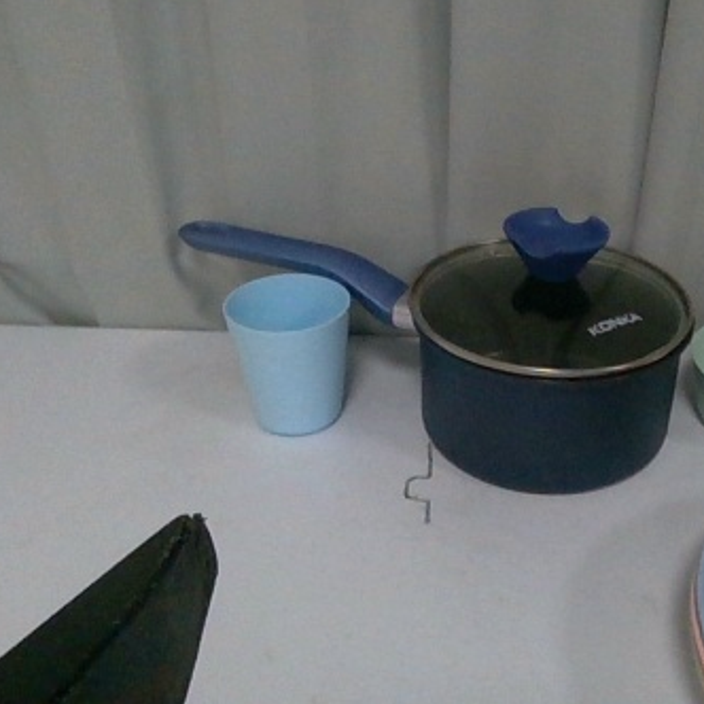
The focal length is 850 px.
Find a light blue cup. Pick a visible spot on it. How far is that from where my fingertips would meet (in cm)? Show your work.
Where the fingertips would meet: at (537, 523), depth ≈ 10.2 cm
Light blue cup: at (310, 395), depth ≈ 52.8 cm
Forward = object depth - fingertip depth = 52.8 - 10.2 = 42.6 cm
Right of the fingertips ≈ -10.4 cm
Down from the fingertips ≈ 1.0 cm
Total distance = √(forward² + right² + down²) = √(42.6² + (-10.4)² + 1.0²) = 43.9 cm
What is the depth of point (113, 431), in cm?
54.7
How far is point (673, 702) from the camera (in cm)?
37.6
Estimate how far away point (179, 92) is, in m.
0.539
